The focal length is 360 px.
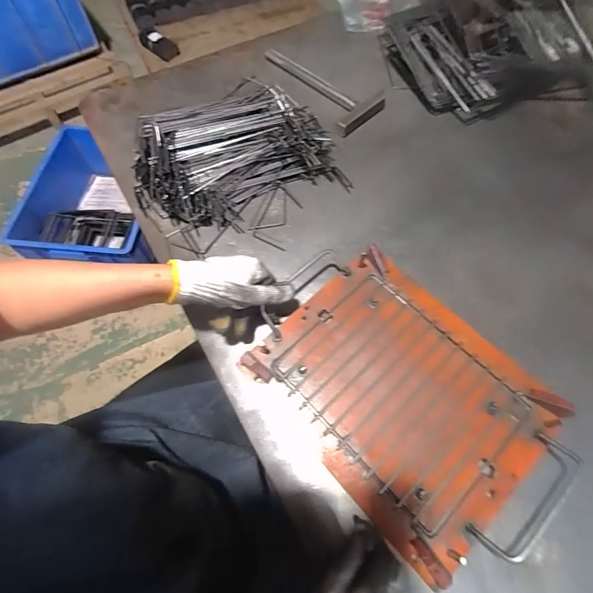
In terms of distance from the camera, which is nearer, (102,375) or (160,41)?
(102,375)

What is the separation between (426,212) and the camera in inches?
21.93

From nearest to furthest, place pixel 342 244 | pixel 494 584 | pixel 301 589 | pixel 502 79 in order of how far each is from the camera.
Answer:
pixel 494 584, pixel 301 589, pixel 342 244, pixel 502 79

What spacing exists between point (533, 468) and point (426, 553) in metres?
0.149

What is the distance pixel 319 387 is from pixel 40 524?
280mm

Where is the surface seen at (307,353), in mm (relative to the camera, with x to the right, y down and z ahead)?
(14, 71, 451)

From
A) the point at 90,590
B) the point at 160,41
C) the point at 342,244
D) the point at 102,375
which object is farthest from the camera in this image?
the point at 160,41

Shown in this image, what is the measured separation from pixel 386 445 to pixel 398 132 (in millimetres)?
503

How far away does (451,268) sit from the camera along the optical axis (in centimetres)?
50.4

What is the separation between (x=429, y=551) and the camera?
351mm

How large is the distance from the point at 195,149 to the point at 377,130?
308 millimetres

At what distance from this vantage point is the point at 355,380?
1.426 ft

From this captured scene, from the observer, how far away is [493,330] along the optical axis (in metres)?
0.457

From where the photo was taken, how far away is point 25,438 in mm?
271

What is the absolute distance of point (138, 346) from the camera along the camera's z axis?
119.2cm

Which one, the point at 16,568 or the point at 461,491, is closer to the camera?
the point at 16,568

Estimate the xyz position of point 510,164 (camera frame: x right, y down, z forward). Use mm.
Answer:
(346, -213, 589)

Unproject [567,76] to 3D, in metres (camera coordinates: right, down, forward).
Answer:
(0.495, -0.401, 0.664)

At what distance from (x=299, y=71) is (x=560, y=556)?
0.810 metres

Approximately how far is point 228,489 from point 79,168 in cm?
144.1

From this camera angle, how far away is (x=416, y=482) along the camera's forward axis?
15.29 inches

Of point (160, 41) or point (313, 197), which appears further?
point (160, 41)

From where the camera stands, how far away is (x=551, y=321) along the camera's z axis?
46.8 centimetres
